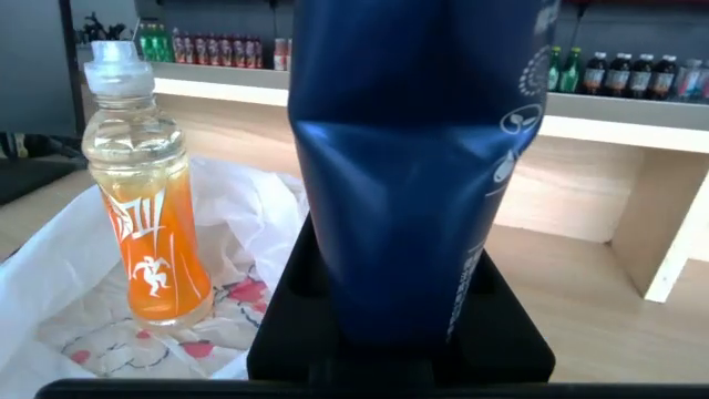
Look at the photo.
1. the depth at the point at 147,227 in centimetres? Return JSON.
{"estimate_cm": 27.8}
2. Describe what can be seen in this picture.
A shiny dark blue package fills the middle of the view, with an orange-labelled bottle on crumpled white plastic to its left and a shelf of drinks behind.
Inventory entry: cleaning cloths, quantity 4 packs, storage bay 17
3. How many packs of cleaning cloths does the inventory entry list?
The entry lists 4 packs of cleaning cloths.
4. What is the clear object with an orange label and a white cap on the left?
Bottle
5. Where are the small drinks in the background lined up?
On a shelf
